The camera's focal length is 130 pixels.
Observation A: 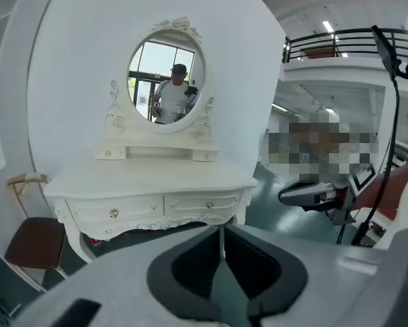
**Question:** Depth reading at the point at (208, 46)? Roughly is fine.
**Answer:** 66cm

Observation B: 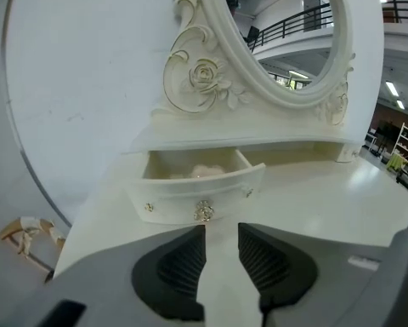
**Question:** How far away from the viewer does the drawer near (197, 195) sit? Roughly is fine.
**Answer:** 15cm

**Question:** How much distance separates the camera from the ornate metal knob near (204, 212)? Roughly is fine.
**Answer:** 17cm

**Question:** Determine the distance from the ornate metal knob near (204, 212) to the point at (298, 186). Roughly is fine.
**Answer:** 22cm

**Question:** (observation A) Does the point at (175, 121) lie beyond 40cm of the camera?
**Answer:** yes

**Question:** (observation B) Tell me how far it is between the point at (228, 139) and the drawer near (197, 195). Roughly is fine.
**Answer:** 10cm

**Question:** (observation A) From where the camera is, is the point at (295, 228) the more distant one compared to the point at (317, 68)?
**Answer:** no

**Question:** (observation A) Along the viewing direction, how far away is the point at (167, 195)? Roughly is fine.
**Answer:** 52cm

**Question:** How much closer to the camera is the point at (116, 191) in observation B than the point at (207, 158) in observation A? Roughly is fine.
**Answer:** 61cm

